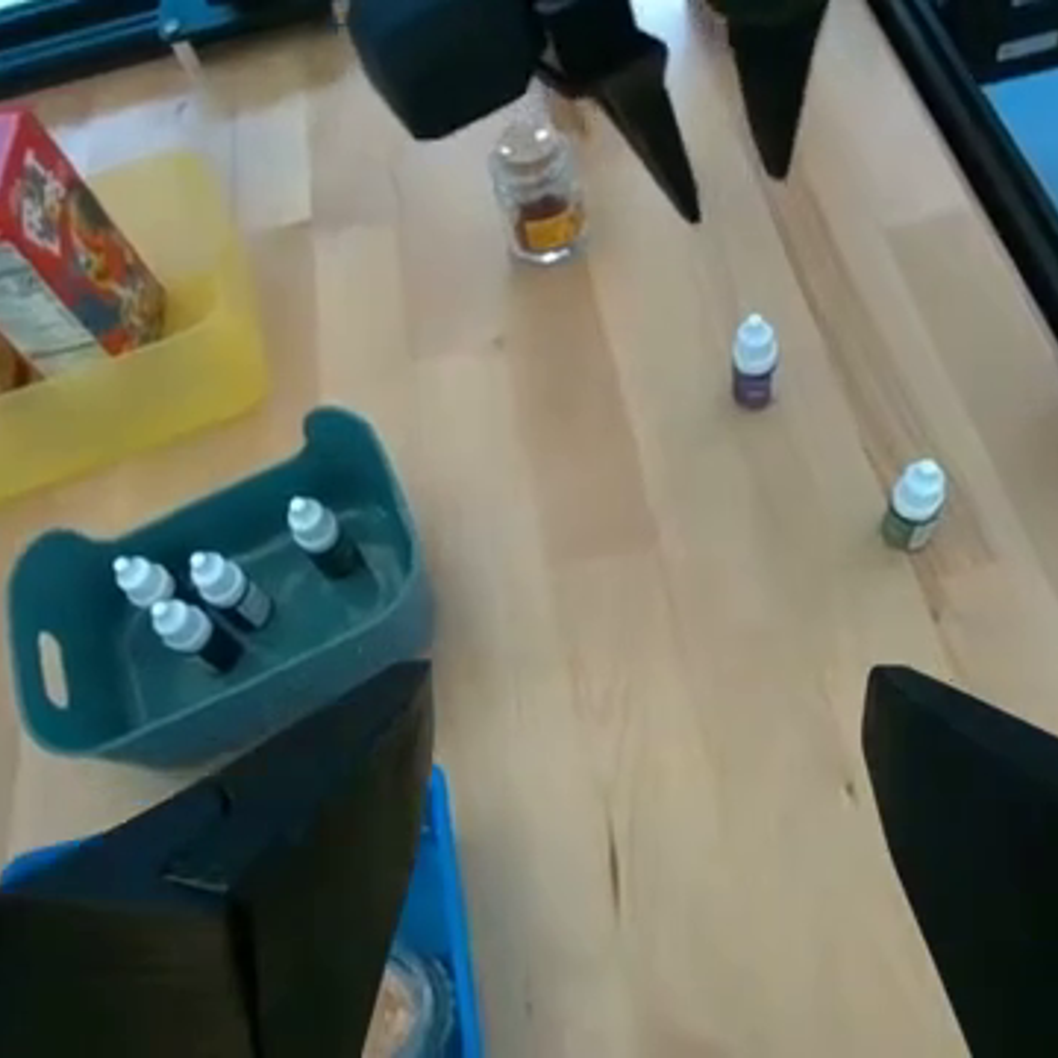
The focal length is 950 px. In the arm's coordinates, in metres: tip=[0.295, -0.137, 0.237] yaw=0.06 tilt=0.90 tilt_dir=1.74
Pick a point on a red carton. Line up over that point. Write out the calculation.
Red carton: at (10, 230)
Going straight down, the gripper lands at: (691, 974)
Error right in the image ≈ -0.253 m
Error up in the image ≈ 0.266 m
Image right, in the arm's axes = (cos(yaw), sin(yaw)) = (cos(0.06), sin(0.06)) = (0.998, 0.060)
Image up, in the arm's axes = (-sin(yaw), cos(yaw)) = (-0.060, 0.998)
Move = error right × image right + error up × image up = -0.253 × (0.998, 0.060) + 0.266 × (-0.060, 0.998) = (-0.268, 0.250) m
Goal = tip + move = (0.295, -0.137) + (-0.268, 0.250) = (0.027, 0.113) m
Length of the move = √((-0.268)² + 0.250²) = 0.367 m
Lined up to begin with (within 0.02 m)? 0.367 ≥ 0.02, so no
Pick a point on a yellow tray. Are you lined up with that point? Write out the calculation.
Yellow tray: at (69, 424)
Going straight down, the gripper lands at: (691, 974)
Error right in the image ≈ -0.262 m
Error up in the image ≈ 0.226 m
Image right, in the arm's axes = (cos(yaw), sin(yaw)) = (cos(0.06), sin(0.06)) = (0.998, 0.060)
Image up, in the arm's axes = (-sin(yaw), cos(yaw)) = (-0.060, 0.998)
Move = error right × image right + error up × image up = -0.262 × (0.998, 0.060) + 0.226 × (-0.060, 0.998) = (-0.275, 0.210) m
Goal = tip + move = (0.295, -0.137) + (-0.275, 0.210) = (0.020, 0.073) m
Length of the move = √((-0.275)² + 0.210²) = 0.346 m
Lined up (within 0.02 m)? 0.346 ≥ 0.02, so no
